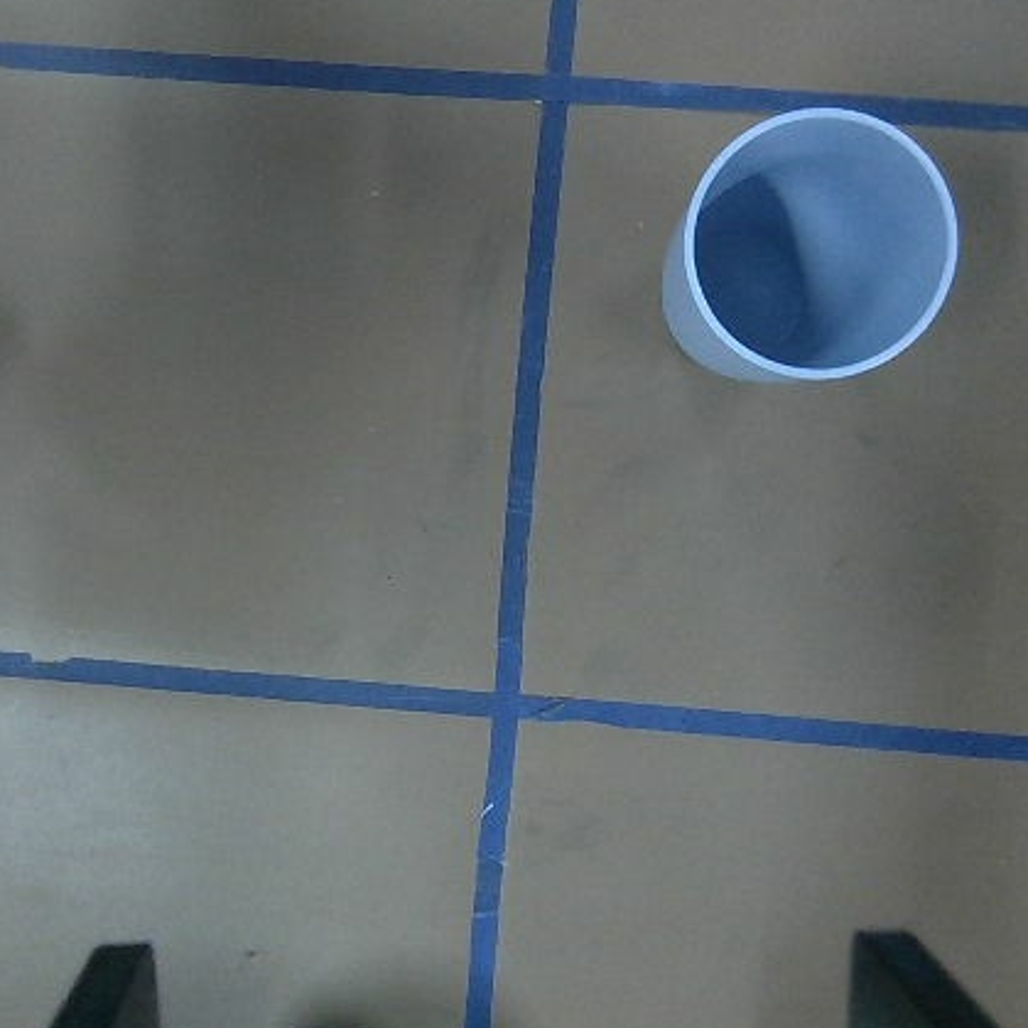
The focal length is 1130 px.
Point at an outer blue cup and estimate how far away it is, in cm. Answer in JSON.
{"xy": [813, 251], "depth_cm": 41.4}
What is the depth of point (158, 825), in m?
0.456
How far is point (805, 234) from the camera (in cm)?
41.2
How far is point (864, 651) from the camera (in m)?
0.439
